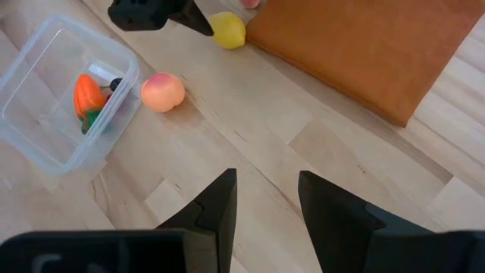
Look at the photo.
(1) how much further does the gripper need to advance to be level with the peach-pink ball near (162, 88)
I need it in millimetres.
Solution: 206
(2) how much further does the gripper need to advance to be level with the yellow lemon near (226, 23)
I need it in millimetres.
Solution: 245
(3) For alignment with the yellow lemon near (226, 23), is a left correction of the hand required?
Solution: yes
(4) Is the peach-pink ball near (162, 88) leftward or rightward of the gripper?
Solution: left
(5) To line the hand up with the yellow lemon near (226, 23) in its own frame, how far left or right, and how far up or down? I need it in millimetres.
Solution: left: 31, up: 84
